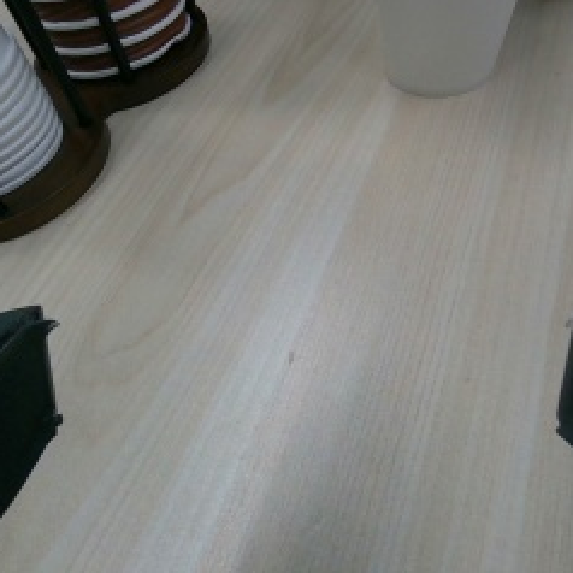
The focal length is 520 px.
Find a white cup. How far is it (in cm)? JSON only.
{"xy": [444, 30], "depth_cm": 22.3}
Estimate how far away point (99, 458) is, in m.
0.173
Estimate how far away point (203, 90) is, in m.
0.287
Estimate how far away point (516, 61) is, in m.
0.261
